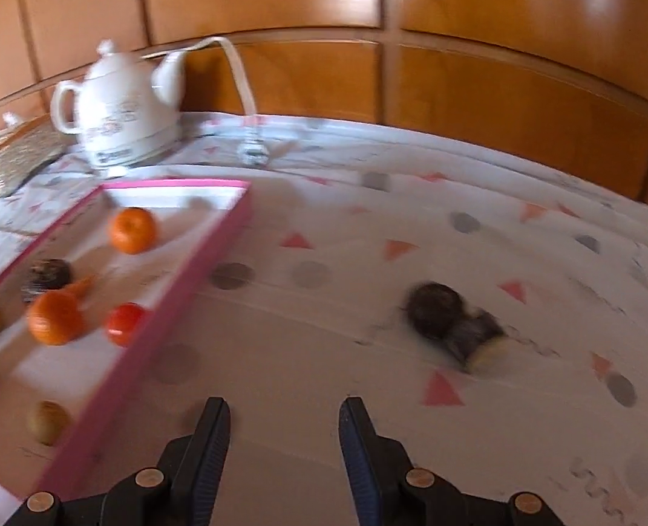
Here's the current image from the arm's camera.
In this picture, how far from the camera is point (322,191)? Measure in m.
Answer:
0.36 m
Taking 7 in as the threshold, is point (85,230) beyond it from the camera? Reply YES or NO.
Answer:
YES
